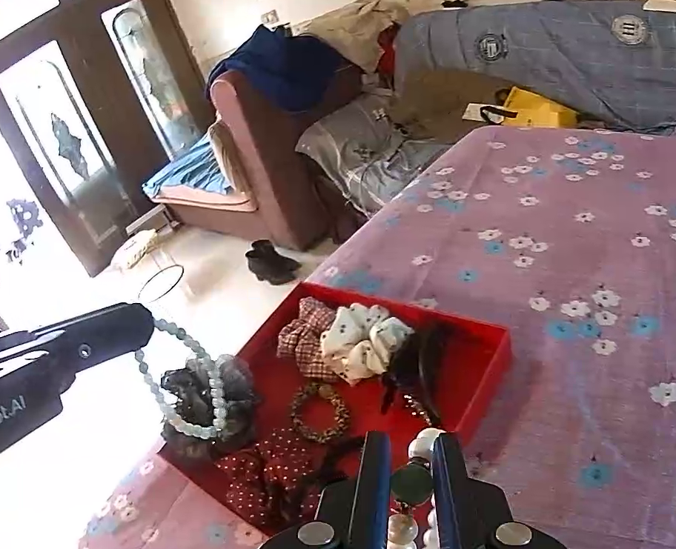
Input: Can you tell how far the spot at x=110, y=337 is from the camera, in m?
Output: 0.160 meters
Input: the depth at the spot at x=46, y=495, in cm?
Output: 156.0 centimeters
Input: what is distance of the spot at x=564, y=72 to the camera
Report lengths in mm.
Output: 1414 millimeters
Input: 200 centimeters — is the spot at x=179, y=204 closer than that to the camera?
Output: nope
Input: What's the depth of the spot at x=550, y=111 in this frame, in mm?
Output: 1329 millimeters
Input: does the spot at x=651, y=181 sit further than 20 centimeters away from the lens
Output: yep
